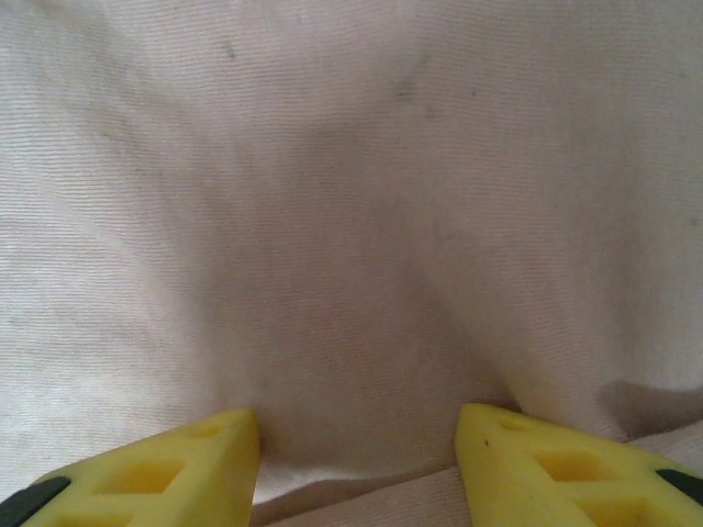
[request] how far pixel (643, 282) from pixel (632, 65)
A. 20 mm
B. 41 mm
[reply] B. 41 mm
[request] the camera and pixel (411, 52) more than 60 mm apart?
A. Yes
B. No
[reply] A. Yes
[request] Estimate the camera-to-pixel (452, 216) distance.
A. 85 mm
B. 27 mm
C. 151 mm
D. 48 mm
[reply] A. 85 mm
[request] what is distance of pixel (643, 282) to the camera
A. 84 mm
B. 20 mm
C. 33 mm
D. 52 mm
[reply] A. 84 mm
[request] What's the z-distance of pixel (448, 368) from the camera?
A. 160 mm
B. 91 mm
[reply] B. 91 mm
